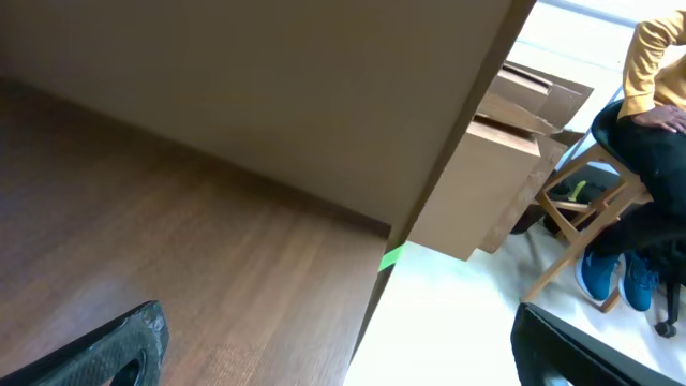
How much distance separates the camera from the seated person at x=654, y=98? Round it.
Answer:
approximately 127 cm
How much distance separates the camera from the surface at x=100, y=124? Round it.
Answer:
approximately 62 cm
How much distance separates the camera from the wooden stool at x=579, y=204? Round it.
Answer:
approximately 179 cm
